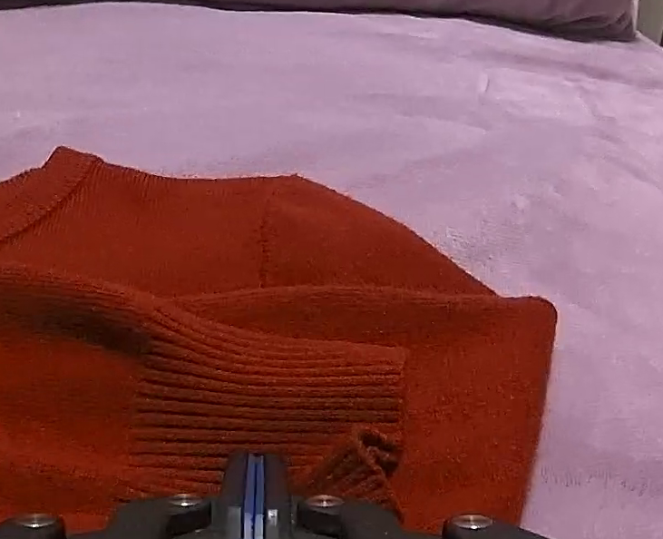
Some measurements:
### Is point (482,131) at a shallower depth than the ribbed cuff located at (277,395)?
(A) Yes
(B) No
(B) No

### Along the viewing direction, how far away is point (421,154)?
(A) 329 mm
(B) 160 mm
(A) 329 mm

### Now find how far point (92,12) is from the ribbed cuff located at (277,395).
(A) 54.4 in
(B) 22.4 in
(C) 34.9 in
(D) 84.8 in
(B) 22.4 in

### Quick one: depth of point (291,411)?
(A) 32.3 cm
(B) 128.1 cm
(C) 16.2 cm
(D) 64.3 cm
(C) 16.2 cm

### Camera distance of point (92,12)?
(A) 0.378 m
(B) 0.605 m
(B) 0.605 m

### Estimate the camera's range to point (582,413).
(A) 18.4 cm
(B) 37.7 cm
(A) 18.4 cm

